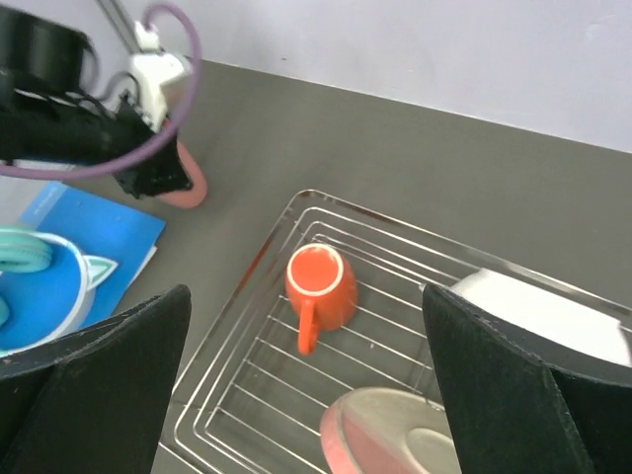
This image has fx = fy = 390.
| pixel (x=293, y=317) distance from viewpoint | 0.508 m |
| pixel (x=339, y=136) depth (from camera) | 0.632 m |
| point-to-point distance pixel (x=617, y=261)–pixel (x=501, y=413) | 0.529 m |
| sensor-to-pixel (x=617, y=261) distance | 0.490 m |
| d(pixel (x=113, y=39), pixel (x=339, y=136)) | 0.505 m |
